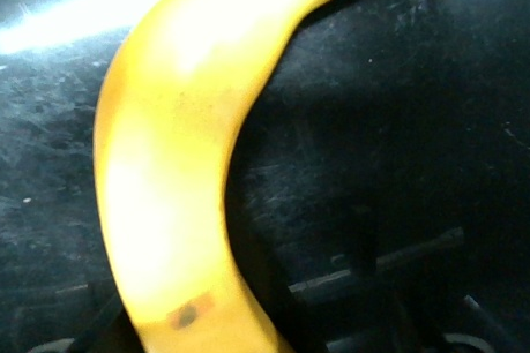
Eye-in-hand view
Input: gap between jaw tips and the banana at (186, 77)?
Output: 9.1 cm.
